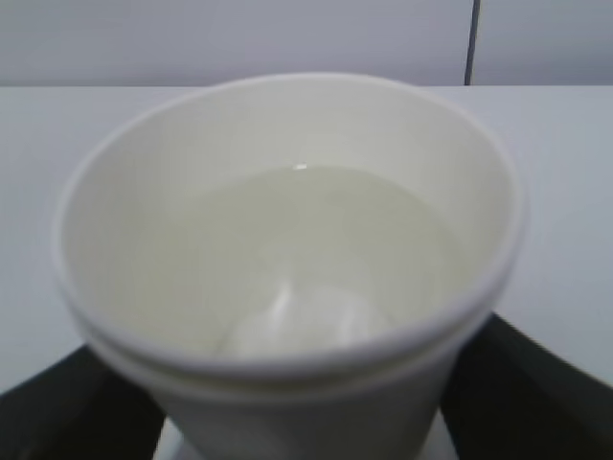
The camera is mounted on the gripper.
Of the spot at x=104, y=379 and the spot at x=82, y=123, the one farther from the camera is the spot at x=82, y=123.
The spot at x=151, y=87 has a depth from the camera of 34.0 centimetres.
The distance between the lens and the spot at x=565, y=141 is 23.4 centimetres.
